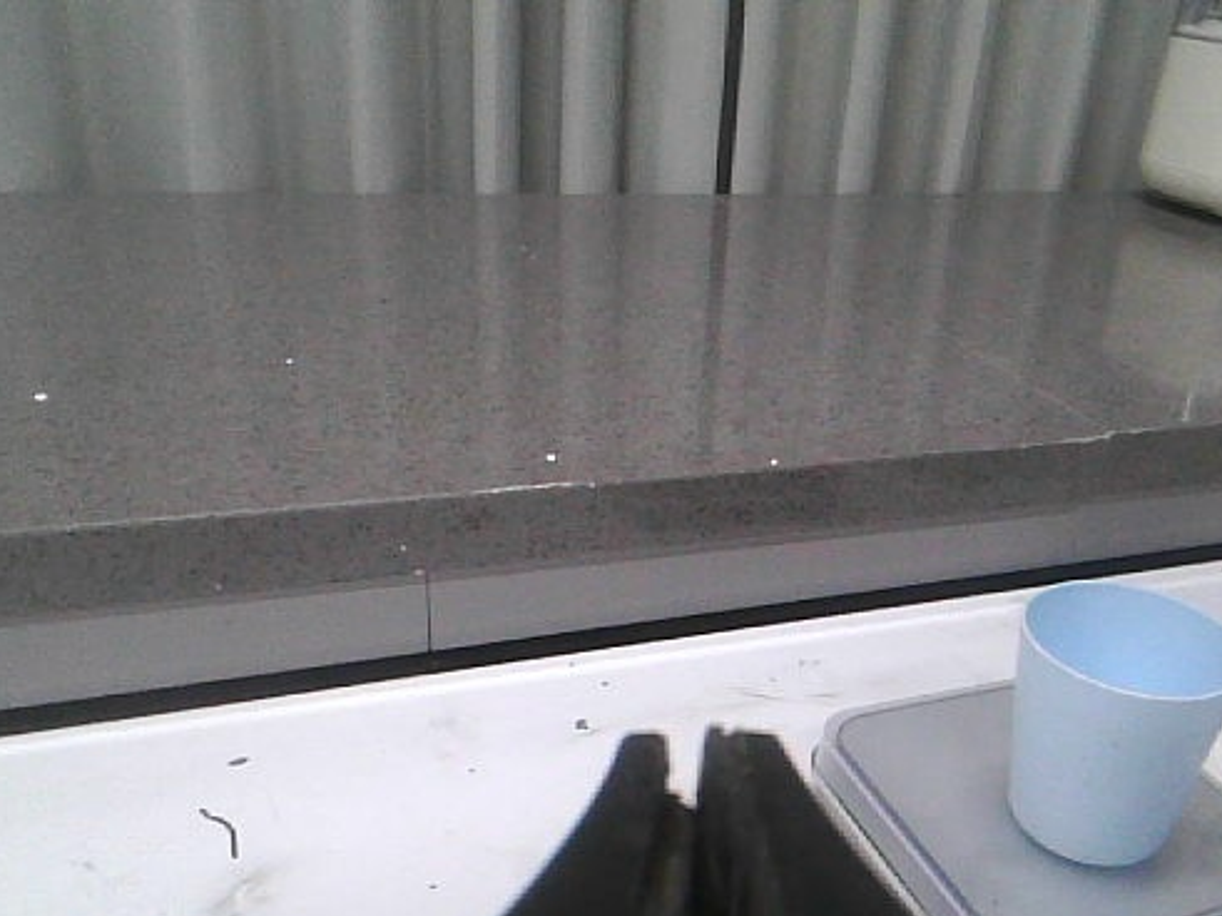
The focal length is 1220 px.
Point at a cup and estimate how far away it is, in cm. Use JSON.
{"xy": [1166, 658], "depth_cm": 44.5}
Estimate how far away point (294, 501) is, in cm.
53.4
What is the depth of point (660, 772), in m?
0.114
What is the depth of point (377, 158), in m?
1.086
